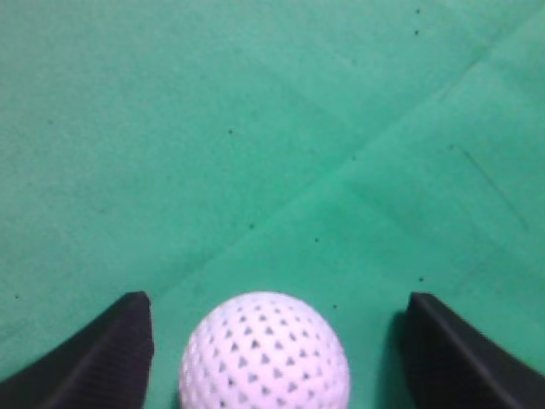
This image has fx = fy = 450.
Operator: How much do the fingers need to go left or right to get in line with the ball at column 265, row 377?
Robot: left by 4 mm
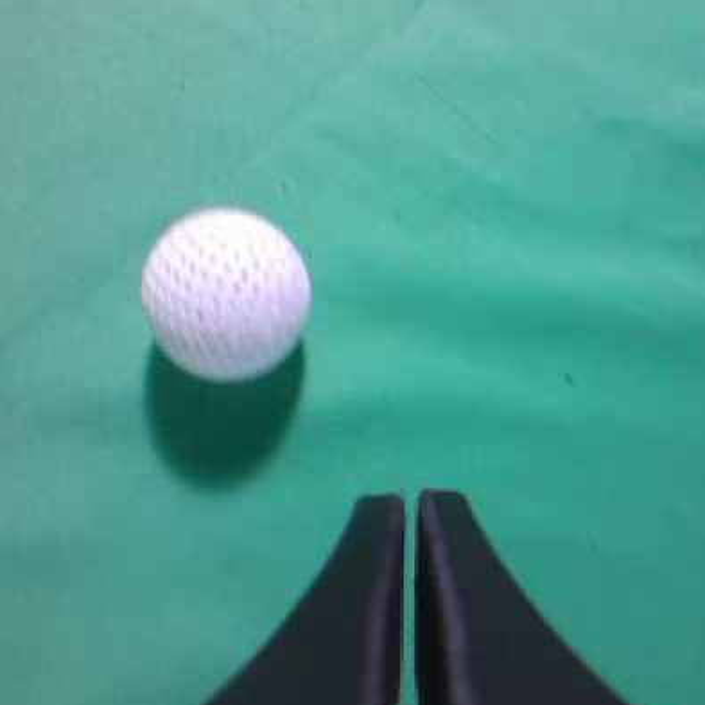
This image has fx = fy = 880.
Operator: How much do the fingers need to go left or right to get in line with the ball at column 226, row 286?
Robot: left by 41 mm
